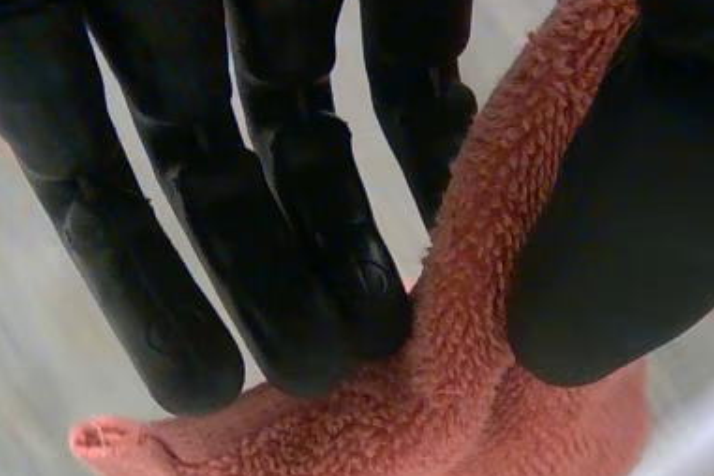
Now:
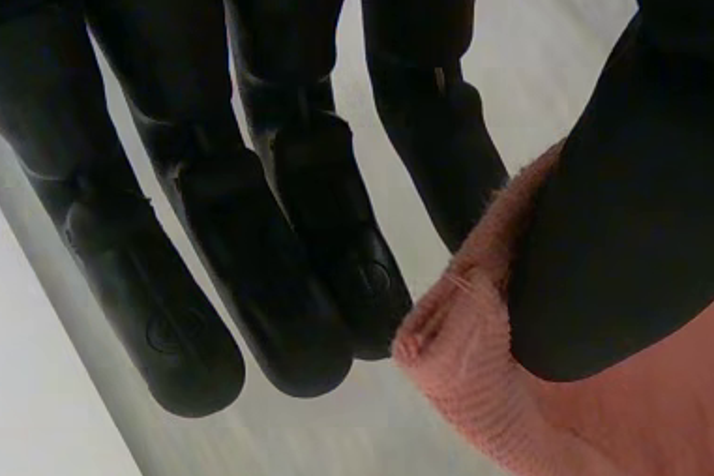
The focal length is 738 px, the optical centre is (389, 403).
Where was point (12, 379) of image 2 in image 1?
out of view
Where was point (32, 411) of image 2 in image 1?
out of view
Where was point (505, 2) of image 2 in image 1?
out of view
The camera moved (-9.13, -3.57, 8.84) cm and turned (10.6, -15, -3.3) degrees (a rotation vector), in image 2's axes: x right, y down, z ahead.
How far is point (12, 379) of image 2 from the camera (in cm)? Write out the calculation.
Same point in image 1: out of view, so can't triangulate
Depth ≈ 61.8 cm
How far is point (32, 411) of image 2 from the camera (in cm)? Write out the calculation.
Same point in image 1: out of view, so can't triangulate
Depth ≈ 61.4 cm
